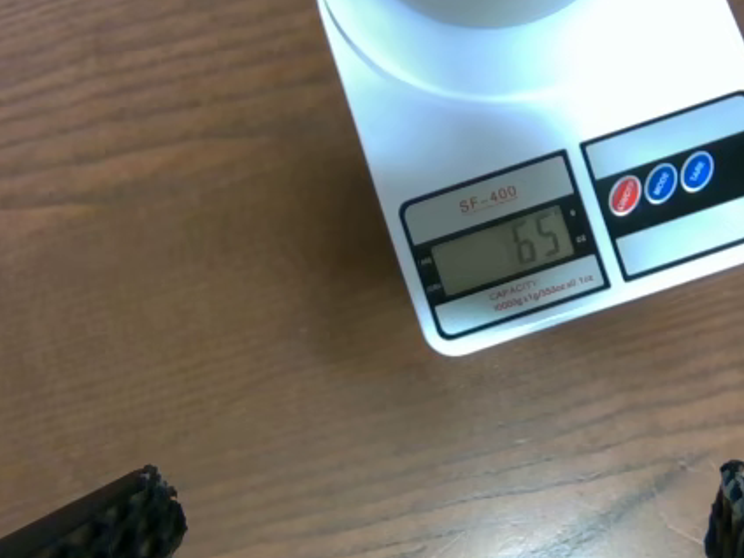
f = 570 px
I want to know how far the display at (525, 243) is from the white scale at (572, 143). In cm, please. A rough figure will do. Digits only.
4
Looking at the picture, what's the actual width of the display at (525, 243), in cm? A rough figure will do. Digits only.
2
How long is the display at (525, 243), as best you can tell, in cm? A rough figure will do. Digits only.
5
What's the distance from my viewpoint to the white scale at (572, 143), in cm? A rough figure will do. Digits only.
22
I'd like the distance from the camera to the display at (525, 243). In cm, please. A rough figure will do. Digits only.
22
